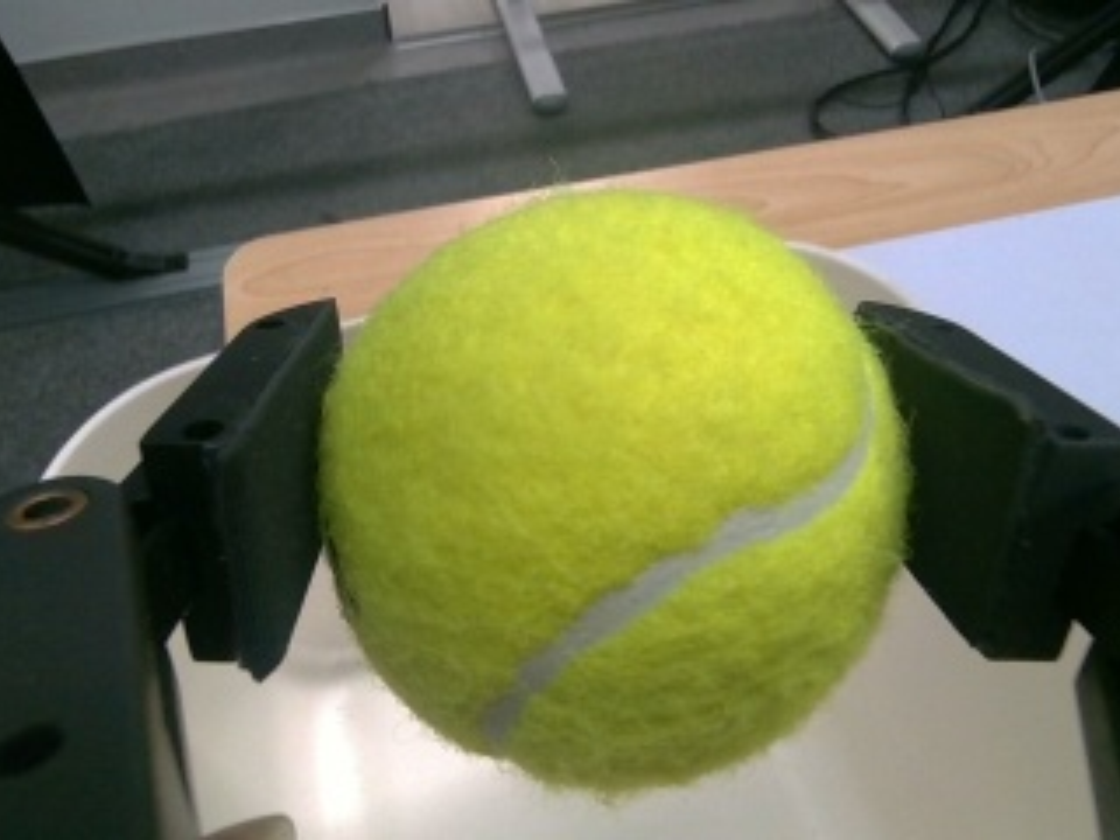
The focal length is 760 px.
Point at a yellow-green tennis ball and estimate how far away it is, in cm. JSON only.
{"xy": [614, 463], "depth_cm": 5.6}
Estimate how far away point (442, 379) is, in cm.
6.0
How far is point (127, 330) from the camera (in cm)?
120.2
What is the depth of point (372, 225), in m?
0.407
